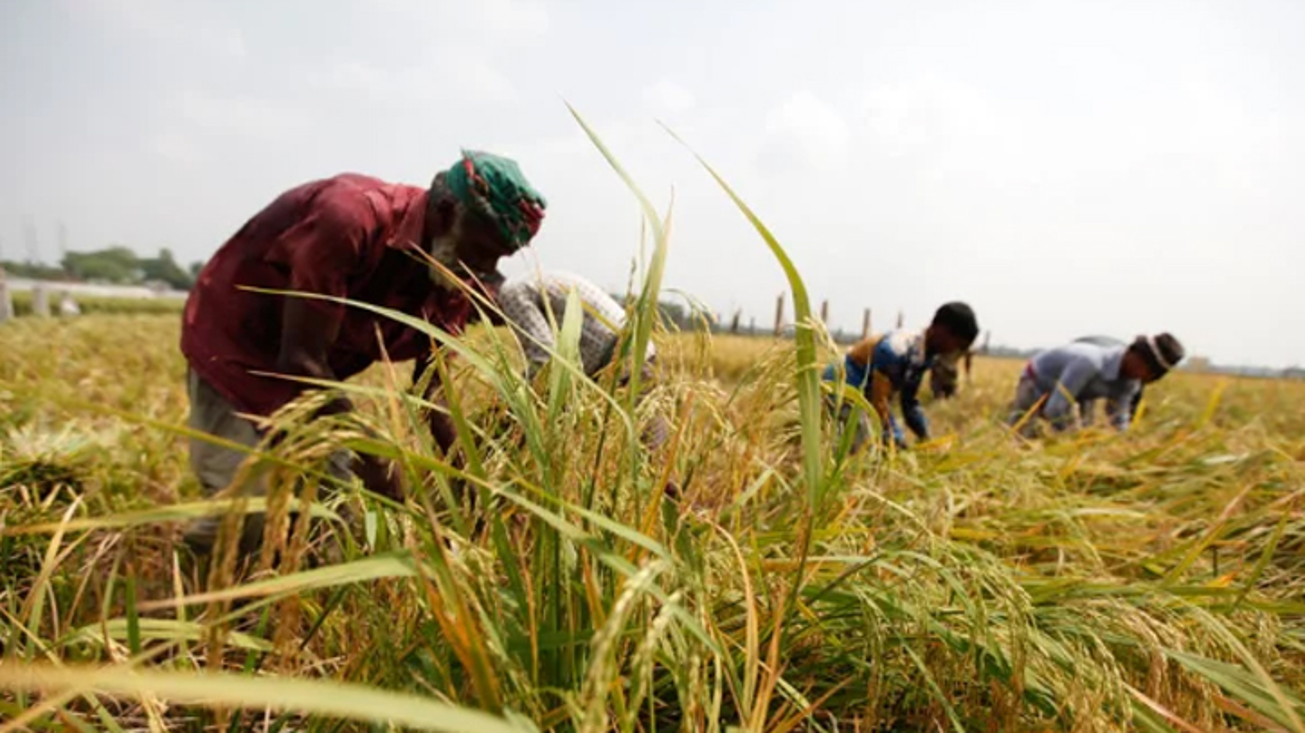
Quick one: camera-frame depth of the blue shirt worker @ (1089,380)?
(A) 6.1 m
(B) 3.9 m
(B) 3.9 m
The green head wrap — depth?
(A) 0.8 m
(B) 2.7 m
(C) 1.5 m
(C) 1.5 m
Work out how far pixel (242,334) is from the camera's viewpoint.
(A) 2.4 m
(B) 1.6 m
(B) 1.6 m
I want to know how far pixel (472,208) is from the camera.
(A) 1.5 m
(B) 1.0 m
(A) 1.5 m
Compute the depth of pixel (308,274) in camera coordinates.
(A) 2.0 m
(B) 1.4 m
(B) 1.4 m
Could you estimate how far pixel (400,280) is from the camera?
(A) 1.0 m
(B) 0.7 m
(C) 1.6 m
(C) 1.6 m
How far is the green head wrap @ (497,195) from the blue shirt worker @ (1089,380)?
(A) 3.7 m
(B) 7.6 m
(A) 3.7 m
